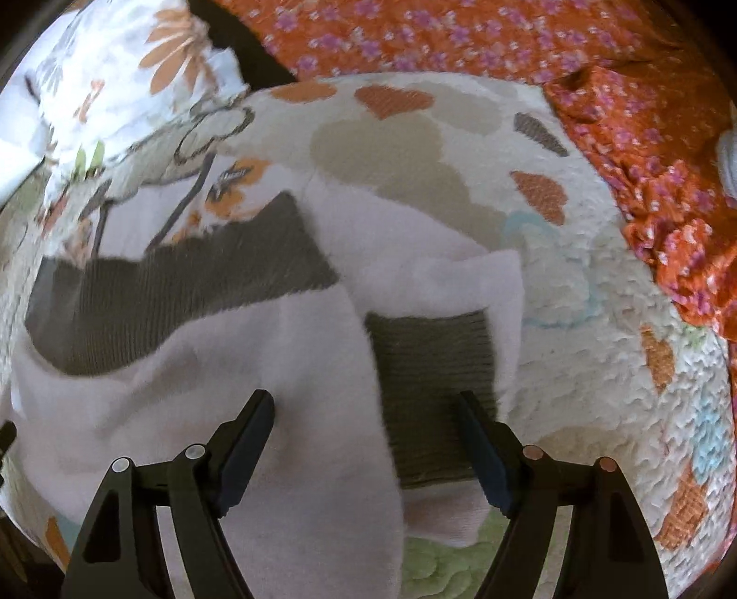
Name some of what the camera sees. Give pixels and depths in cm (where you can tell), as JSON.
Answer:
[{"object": "garment", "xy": [258, 368], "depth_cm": 11.9}, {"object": "grey cuff", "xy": [429, 368], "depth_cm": 12.3}, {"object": "orange flowered blanket", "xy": [509, 37]}]

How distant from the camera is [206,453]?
2.57 inches

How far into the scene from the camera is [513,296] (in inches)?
5.45

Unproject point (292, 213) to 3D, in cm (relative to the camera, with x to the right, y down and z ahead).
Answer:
(-4.7, -5.4, 16.7)

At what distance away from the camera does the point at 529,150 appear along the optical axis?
22.5cm

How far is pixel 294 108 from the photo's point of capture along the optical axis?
0.832 ft

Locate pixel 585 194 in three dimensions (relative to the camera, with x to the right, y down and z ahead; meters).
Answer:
(0.209, -0.105, 0.205)

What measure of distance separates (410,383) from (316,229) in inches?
4.13

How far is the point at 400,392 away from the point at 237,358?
0.247 feet

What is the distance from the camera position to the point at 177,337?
11.7 centimetres

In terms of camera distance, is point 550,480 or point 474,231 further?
point 474,231

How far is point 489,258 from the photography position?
0.479 ft

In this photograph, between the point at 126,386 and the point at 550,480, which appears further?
the point at 126,386

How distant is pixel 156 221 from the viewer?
17.8cm

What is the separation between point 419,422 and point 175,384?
0.117 metres

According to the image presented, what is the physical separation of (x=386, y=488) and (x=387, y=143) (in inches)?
9.49

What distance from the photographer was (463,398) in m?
0.105

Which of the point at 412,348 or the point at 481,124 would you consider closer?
the point at 412,348
